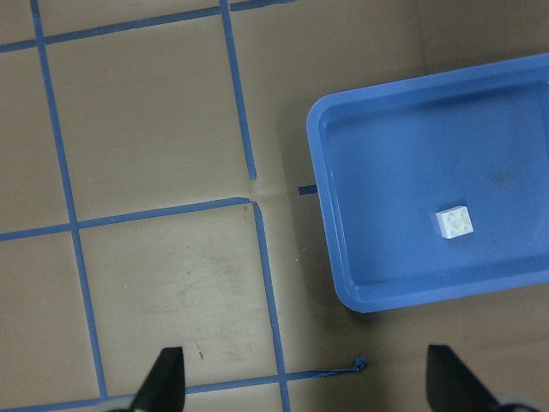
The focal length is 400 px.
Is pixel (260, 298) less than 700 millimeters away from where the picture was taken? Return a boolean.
True
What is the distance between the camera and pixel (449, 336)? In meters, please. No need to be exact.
Around 0.52 meters
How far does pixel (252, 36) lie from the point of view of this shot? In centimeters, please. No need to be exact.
Around 50 centimeters
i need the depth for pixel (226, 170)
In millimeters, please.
Around 513 millimeters
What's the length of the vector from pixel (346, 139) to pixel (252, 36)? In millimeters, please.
Around 177 millimeters
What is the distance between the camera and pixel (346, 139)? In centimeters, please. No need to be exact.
Around 51 centimeters
